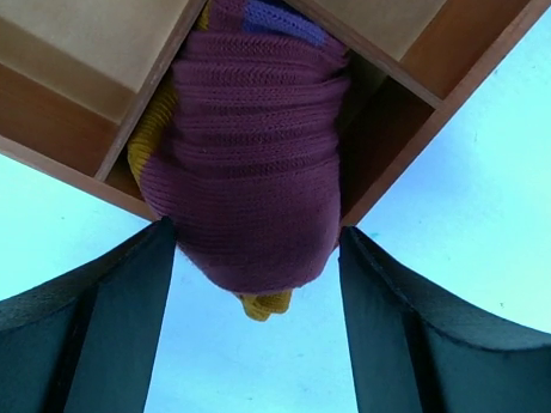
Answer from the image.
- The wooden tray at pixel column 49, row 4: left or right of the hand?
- Left.
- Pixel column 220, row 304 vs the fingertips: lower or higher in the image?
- Lower.
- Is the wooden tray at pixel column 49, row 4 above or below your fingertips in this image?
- Above.
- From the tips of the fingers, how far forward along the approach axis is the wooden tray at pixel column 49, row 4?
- Approx. 77 mm.
